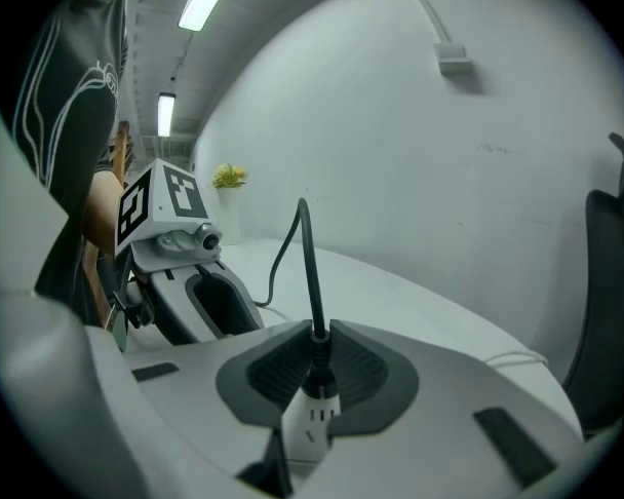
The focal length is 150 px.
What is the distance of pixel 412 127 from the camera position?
299 millimetres

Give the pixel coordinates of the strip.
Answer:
(308,426)

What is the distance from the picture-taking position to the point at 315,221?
0.597m

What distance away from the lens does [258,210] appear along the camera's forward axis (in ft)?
2.899

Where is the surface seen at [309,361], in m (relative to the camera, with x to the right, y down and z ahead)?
(-0.002, 0.080, 0.096)

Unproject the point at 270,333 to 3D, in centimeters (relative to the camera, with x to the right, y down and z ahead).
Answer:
(-2.5, 5.0, 8.5)

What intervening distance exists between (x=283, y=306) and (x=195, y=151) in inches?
140.20

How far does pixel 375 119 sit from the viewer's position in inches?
14.14

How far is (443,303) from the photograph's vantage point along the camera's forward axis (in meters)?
0.213

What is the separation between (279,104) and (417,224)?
33.84 inches

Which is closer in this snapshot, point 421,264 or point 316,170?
point 421,264

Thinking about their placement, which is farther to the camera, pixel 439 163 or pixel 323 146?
pixel 323 146

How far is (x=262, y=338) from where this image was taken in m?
0.077

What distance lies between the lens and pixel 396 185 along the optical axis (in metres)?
0.370

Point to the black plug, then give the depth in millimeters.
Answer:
[316, 365], 99 millimeters

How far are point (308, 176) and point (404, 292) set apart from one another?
52.7cm

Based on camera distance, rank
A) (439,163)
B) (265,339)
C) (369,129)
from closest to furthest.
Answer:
(265,339) < (439,163) < (369,129)

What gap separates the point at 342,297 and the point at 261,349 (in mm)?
222

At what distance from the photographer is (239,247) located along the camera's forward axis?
0.620m
